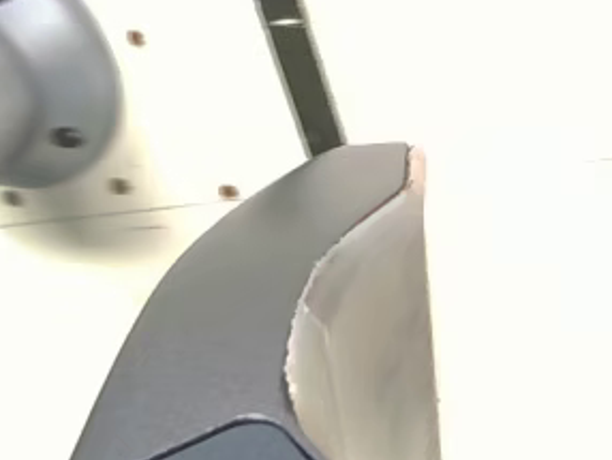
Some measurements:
Which object lies further away from the lens, pixel column 9, row 281 or pixel column 176, row 108? Tell me briefly. Answer: My answer is pixel column 9, row 281.
depth of pixel column 602, row 13
Give it in centimetres. Roughly is fine. Tell me briefly. Answer: Estimated at 26 centimetres.
How long would a straight line from pixel column 176, row 108 to pixel column 9, row 281 be, in centimetres? Roughly is fine. Tell me briefly. Answer: Around 15 centimetres, point to point.
Checking: how far is pixel column 215, row 50 from my camera right now, in centimetres? Roughly is fine. Tell me briefly. Answer: 32 centimetres, roughly.
Let me check the distance from pixel column 16, row 146 to pixel column 602, row 13. Give it in centimetres. Roughly is fine. Tell me briefly. Answer: About 22 centimetres.
Find the distance between pixel column 221, row 247 and pixel column 215, row 50. Give it in centimetres. Roughly is fine. Tell me briefly. Answer: That's roughly 24 centimetres.
